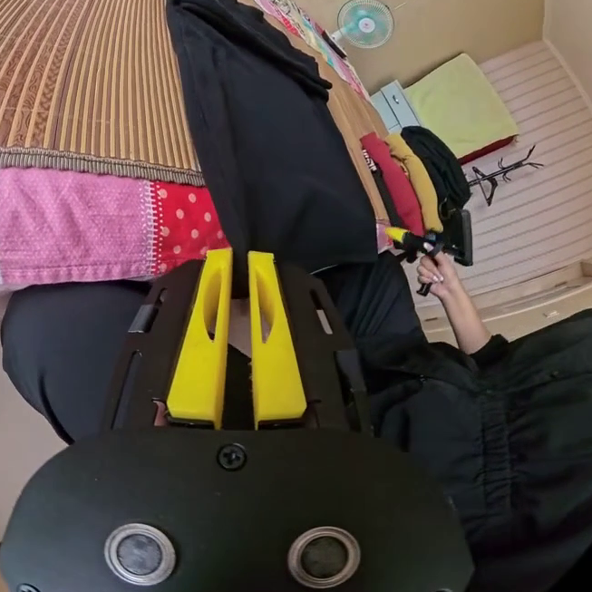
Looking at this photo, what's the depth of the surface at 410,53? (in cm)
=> It's roughly 157.3 centimeters from the lens.
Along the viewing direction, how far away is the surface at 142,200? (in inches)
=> The surface at 142,200 sits about 6.6 inches away.
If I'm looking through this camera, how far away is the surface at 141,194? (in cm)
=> Around 16.6 centimeters.
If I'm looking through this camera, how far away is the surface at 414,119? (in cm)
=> 194.7 centimeters from the camera.
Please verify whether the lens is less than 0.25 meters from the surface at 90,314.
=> Yes.
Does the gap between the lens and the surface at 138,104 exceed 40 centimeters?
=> No.
